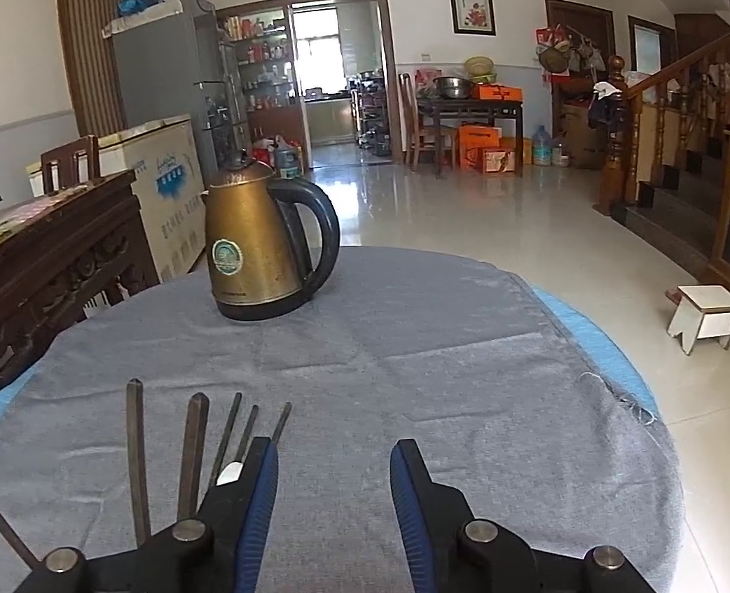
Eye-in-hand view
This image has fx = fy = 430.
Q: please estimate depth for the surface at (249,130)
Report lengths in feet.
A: 13.8 feet
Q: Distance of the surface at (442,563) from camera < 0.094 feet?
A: No
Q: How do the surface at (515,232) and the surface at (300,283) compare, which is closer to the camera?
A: The surface at (300,283)
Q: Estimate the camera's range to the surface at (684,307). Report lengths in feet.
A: 4.6 feet
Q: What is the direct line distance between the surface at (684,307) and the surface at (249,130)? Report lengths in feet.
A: 13.7 feet
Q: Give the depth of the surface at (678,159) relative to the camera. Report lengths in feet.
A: 8.4 feet
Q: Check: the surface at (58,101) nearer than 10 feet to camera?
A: Yes
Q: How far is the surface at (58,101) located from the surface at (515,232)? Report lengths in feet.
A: 9.5 feet
